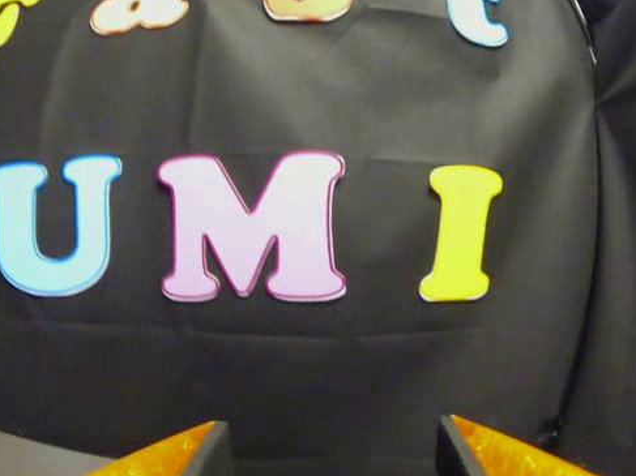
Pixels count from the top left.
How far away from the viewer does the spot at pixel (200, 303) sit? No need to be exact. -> ~79 centimeters
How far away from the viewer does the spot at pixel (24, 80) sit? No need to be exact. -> ~73 centimeters
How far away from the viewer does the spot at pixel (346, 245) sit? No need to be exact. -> ~80 centimeters
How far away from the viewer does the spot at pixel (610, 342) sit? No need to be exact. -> ~74 centimeters
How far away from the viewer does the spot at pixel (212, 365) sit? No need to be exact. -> ~79 centimeters
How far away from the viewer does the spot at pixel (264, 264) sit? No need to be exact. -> ~79 centimeters
